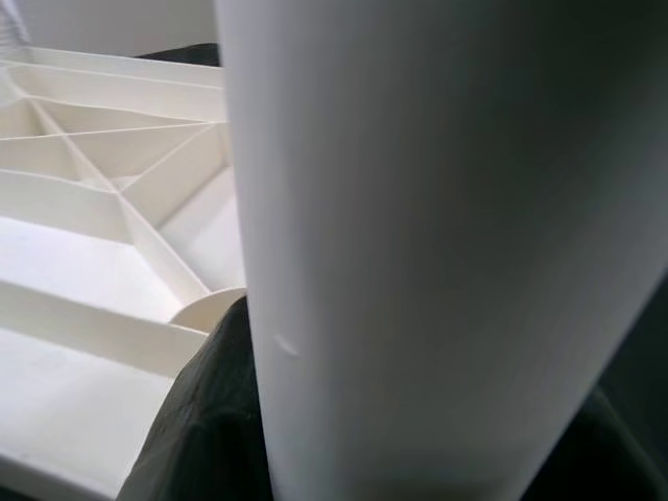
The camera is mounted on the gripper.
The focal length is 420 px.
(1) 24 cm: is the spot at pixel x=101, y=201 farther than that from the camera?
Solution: no
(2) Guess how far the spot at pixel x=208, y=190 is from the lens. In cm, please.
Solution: 23 cm
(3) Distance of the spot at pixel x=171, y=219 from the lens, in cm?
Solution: 21 cm
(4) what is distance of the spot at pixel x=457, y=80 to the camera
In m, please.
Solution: 0.04 m
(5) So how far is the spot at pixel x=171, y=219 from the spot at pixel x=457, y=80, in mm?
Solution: 196 mm
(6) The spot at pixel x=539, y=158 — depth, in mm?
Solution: 39 mm
